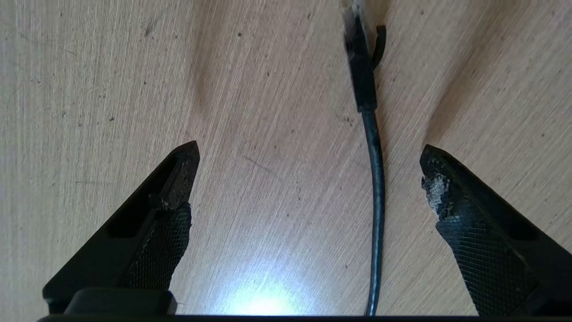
The point at column 479, row 295 sits 78 millimetres from the camera.
Out of the point at column 106, row 15 and the point at column 362, row 245, the one further from the camera is the point at column 362, row 245.
The depth of the point at column 213, row 257 is 162 millimetres.
The point at column 238, row 208 has a depth from the camera of 146 millimetres.
Of the point at column 71, row 115 and the point at column 171, row 255, the lower depth value goes to the point at column 171, row 255.
The distance of the point at column 362, row 245 from the point at column 71, row 115 is about 154 millimetres.
Straight-line distance, the point at column 238, row 208 to the point at column 106, row 15: 98 millimetres.
